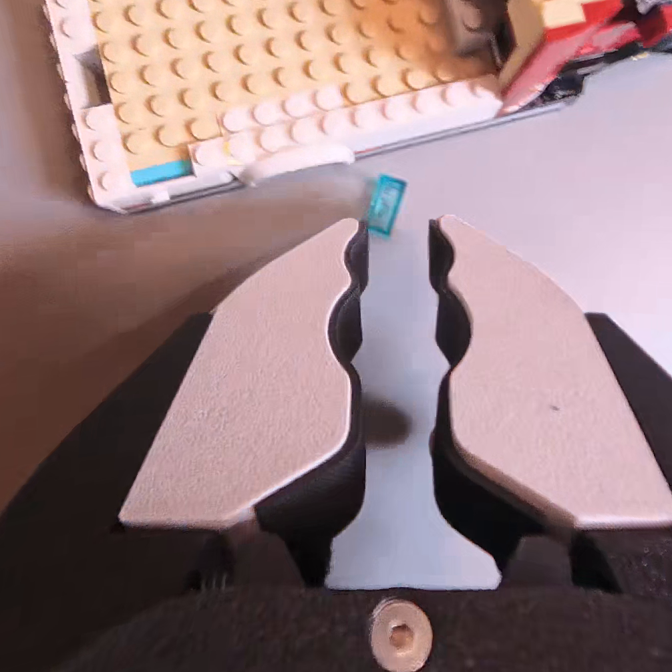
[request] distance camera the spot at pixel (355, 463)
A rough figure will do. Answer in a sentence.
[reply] The distance between the lens and the spot at pixel (355, 463) is 8 centimeters.
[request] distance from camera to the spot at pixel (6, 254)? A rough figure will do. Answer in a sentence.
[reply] The camera's distance to the spot at pixel (6, 254) comes out to 16 centimeters.
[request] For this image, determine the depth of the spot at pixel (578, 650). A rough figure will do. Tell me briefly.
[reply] The depth of the spot at pixel (578, 650) is 5 centimeters.
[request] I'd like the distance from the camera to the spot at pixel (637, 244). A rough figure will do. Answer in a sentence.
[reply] The spot at pixel (637, 244) appears at a camera distance of 15 centimeters.
